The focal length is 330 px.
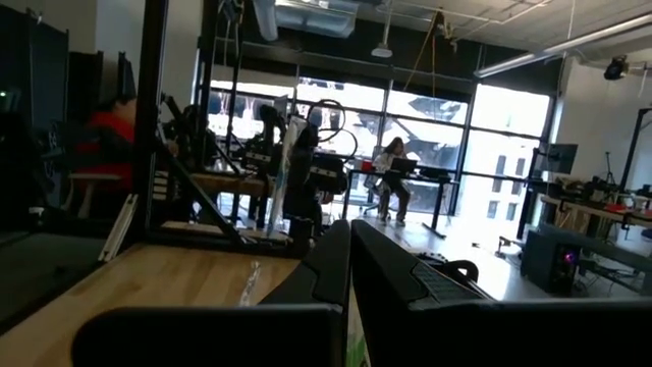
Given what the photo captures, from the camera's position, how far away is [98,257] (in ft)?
2.05

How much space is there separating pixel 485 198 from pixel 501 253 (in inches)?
46.46

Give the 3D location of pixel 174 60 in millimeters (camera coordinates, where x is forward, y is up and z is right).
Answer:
(3531, 1276, -1596)

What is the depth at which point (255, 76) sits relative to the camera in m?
4.26

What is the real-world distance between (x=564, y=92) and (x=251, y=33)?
4123mm

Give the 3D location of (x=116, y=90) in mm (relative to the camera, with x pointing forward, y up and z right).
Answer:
(3522, 960, -2217)

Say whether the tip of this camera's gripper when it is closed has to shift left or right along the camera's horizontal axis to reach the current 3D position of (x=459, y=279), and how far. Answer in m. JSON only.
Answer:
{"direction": "right", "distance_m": 0.297}

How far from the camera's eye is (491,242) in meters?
4.00

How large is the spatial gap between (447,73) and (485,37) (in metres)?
0.61

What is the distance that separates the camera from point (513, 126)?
181.18 inches

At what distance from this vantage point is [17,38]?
2532mm

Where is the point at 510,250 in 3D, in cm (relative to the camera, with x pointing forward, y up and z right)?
(368.3, -78.1, 208.3)

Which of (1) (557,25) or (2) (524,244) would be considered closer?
(2) (524,244)

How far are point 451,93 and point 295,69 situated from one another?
6.956 feet

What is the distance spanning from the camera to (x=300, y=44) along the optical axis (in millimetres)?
4258

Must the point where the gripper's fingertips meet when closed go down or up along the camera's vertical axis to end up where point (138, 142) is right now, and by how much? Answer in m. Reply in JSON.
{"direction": "up", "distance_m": 0.098}

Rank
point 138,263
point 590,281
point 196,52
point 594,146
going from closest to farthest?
point 138,263 → point 590,281 → point 196,52 → point 594,146

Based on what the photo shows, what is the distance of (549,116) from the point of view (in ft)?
14.93

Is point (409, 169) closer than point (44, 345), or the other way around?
point (44, 345)

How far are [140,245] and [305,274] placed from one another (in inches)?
29.81

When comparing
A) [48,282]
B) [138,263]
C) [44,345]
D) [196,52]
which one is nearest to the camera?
[44,345]

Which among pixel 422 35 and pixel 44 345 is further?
pixel 422 35

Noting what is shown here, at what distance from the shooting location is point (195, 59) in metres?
3.54

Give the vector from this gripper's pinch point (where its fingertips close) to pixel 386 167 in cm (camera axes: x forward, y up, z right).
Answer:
(374.9, 16.4, 71.2)

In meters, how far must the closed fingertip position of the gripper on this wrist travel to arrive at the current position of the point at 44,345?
0.47

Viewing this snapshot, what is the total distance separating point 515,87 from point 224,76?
3826 millimetres

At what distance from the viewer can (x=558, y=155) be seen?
3.59 metres
